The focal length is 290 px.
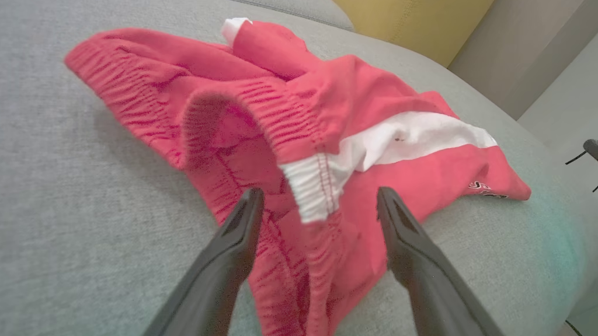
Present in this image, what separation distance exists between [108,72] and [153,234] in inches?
2.84

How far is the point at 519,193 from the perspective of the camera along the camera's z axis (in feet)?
0.808

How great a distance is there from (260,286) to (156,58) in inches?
4.56

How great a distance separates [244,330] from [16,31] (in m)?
0.206

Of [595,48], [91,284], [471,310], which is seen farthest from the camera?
[595,48]

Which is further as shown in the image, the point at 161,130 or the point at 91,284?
the point at 161,130

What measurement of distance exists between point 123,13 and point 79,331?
0.221 m

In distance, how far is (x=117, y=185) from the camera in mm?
124

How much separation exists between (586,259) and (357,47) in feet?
1.147

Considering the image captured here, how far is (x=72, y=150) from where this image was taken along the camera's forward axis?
12.7 cm

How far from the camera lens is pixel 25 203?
0.107m

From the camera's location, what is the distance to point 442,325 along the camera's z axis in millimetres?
58

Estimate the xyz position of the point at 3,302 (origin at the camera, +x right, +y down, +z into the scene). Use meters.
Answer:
(-0.091, 0.042, 0.088)

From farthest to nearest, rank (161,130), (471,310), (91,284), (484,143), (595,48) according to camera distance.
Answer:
(595,48), (484,143), (161,130), (91,284), (471,310)

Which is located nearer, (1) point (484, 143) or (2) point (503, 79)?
(1) point (484, 143)

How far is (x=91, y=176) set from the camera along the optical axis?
12.3 centimetres

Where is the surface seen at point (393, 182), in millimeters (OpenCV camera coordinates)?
(60, 9, 177)

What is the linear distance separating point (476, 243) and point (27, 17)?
0.333m

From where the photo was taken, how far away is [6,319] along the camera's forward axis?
0.281 feet

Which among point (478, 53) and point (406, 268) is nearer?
point (406, 268)

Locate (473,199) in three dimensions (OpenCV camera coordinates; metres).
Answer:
(0.146, 0.027, 0.228)

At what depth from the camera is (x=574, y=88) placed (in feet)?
2.574

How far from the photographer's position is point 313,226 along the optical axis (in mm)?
90
